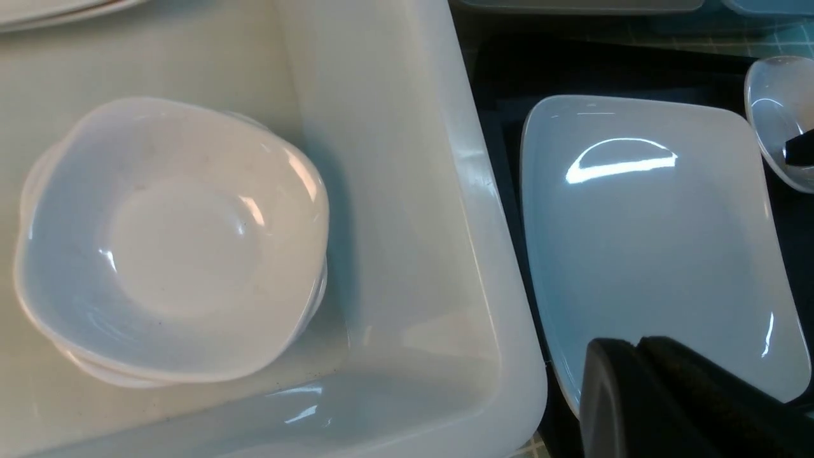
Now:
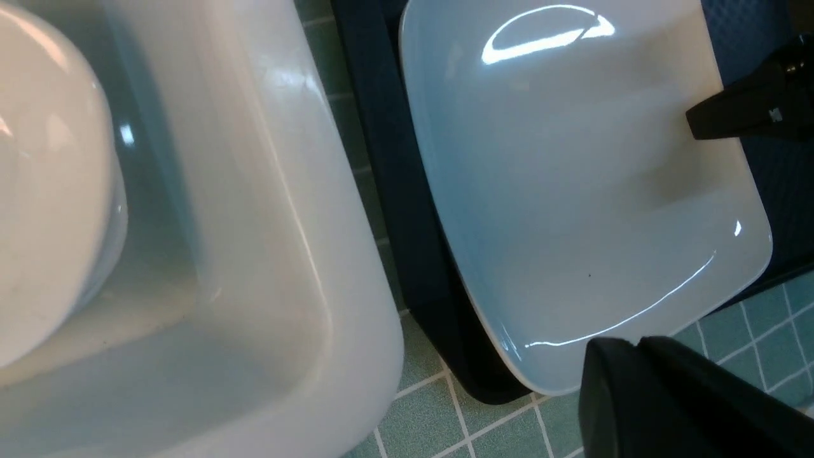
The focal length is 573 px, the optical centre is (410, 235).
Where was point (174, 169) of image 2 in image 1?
[351, 252]
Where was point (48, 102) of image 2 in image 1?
[287, 197]
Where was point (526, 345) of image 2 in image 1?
hidden
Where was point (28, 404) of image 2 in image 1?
[227, 421]
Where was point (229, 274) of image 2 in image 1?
[392, 333]
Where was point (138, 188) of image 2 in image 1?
hidden
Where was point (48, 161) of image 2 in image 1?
[277, 238]
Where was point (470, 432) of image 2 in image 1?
out of view
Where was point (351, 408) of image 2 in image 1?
[517, 422]
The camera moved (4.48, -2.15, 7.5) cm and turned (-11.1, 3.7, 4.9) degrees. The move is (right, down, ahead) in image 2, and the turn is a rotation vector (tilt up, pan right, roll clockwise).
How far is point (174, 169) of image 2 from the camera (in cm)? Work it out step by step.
In image 1: (351, 252)
Lens distortion: small
Without the rotation = (351, 252) rotated by (11.1, -3.7, -4.9) degrees = (309, 147)
Parallax in x = 309 − 174 = 135 px
Pixels from centre = 309 − 410 = -101 px
Depth = (focal length × move right − pixels from centre × move ahead) / parallax = (573 × 4.48 − (-101) × 7.5) / 135 = (2567.04 − (-757.5)) / 135 = 3324.54 / 135 = 24.6 cm
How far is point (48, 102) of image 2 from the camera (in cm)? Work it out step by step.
In image 1: (287, 197)
Lens distortion: small
Without the rotation = (287, 197) rotated by (11.1, -3.7, -4.9) degrees = (235, 94)
Parallax in x = 235 − 48 = 187 px
Pixels from centre = 235 − 410 = -175 px
Depth = (focal length × move right − pixels from centre × move ahead) / parallax = (573 × 4.48 − (-175) × 7.5) / 187 = (2567.04 − (-1312.5)) / 187 = 3879.54 / 187 = 20.7 cm
